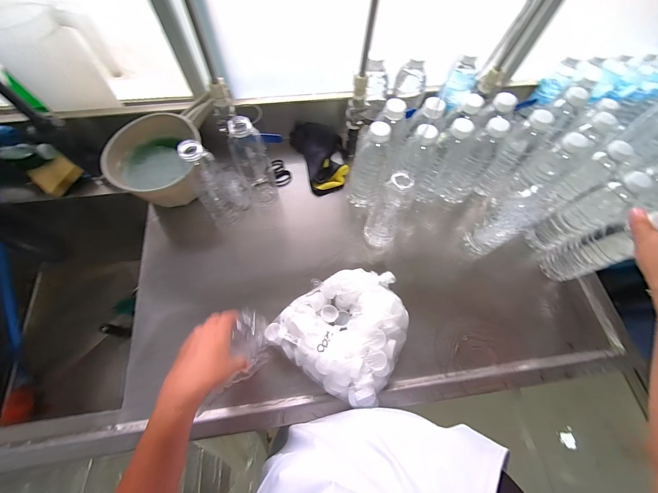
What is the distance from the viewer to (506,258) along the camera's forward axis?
1.975 feet

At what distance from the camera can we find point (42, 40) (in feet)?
1.716

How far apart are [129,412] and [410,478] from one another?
18.21 inches

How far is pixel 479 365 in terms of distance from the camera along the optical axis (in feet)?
1.673

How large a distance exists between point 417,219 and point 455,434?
486 mm

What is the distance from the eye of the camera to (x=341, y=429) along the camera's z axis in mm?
354

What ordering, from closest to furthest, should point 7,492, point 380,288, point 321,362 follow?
point 321,362, point 380,288, point 7,492

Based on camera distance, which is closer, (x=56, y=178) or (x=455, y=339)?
(x=455, y=339)

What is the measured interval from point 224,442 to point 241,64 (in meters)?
1.011

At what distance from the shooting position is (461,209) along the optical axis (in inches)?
25.79

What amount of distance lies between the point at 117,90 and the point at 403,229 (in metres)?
0.738

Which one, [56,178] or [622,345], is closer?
[622,345]

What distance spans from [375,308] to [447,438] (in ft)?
0.689

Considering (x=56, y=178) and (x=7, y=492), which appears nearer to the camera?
(x=56, y=178)

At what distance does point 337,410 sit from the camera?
478 millimetres

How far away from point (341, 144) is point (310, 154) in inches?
3.17

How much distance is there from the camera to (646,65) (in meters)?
0.643

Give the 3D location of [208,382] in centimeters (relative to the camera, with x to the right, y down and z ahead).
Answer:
(-14.9, 16.9, 35.6)

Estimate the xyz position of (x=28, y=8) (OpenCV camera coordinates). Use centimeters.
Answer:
(-50.9, -40.4, 48.5)

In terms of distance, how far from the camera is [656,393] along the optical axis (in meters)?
0.331

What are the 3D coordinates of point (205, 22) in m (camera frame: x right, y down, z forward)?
(-0.239, -0.434, 0.554)

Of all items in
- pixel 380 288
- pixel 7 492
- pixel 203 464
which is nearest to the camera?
pixel 380 288

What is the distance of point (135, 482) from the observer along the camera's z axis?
0.959 ft
